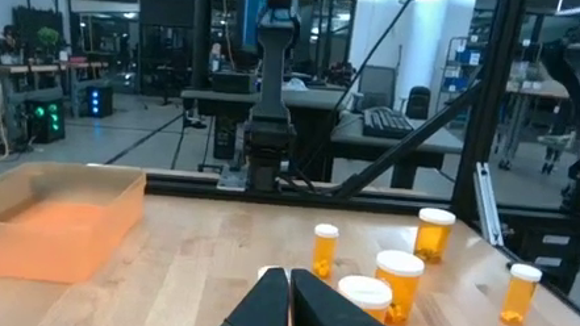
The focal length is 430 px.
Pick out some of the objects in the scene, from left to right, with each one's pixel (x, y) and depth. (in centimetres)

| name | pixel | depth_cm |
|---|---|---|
| black computer tower | [45, 124] | 421.0 |
| green potted plant | [49, 38] | 414.4 |
| black computer tower | [99, 100] | 462.1 |
| orange pill bottle | [326, 235] | 49.0 |
| black keyboard | [379, 121] | 122.7 |
| orange pill bottle | [400, 270] | 40.1 |
| orange pill bottle | [435, 225] | 55.7 |
| orange pill bottle | [518, 299] | 43.4 |

